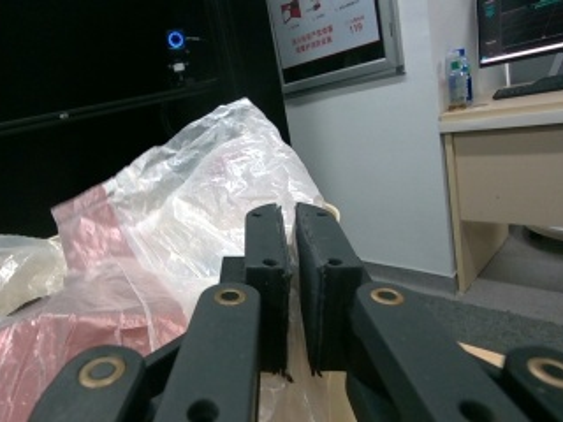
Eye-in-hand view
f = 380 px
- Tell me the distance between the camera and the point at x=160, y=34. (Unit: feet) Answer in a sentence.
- The camera is separated from the point at x=160, y=34 by 4.8 ft.
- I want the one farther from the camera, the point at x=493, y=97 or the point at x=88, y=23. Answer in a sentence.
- Between the point at x=493, y=97 and the point at x=88, y=23, the greater distance from the camera belongs to the point at x=493, y=97.
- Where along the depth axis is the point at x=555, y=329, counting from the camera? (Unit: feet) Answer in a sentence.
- The range from the camera to the point at x=555, y=329 is 4.4 ft.
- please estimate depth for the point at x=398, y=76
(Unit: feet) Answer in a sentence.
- From the lens, the point at x=398, y=76 is about 4.8 ft away.
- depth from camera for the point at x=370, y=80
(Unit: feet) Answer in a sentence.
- The distance between the lens and the point at x=370, y=80 is 5.1 ft.
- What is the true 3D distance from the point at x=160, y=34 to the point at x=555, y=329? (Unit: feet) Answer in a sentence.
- The segment joining the point at x=160, y=34 and the point at x=555, y=329 has a length of 5.8 ft.
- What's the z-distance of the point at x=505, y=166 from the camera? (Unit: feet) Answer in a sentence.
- From the lens, the point at x=505, y=166 is about 4.5 ft away.
